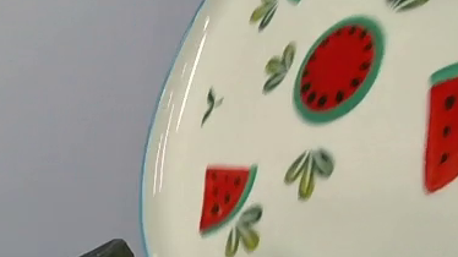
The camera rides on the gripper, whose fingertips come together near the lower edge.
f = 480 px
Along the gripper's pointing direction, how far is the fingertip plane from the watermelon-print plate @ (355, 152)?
Approximately 23 millimeters.
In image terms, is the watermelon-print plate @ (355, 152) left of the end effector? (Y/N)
N.
